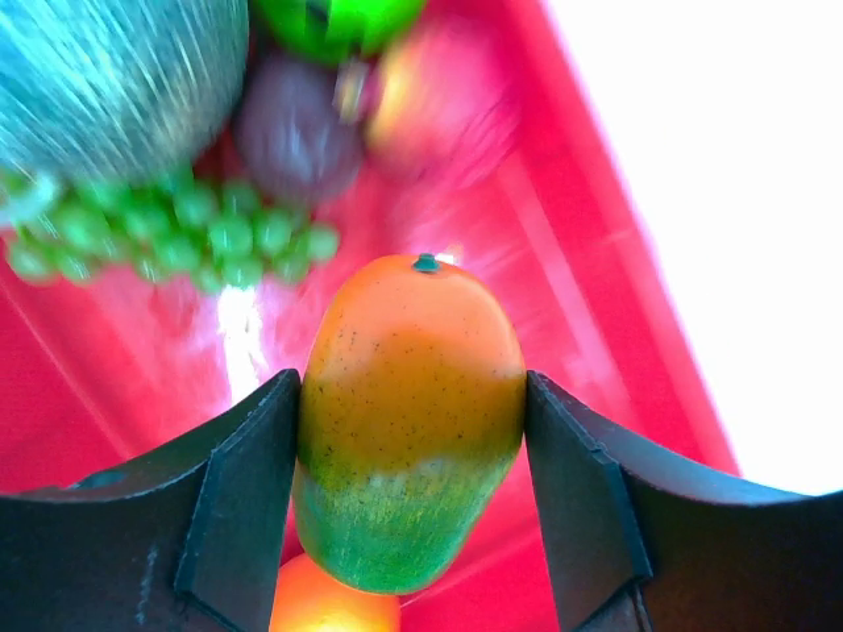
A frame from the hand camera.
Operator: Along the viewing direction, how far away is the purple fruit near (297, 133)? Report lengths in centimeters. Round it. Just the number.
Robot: 20
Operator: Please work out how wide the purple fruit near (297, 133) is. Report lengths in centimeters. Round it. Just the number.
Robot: 5
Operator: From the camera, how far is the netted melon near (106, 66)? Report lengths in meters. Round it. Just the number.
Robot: 0.14
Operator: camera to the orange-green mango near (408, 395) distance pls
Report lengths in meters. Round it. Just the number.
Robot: 0.12
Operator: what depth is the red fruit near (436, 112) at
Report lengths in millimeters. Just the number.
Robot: 196
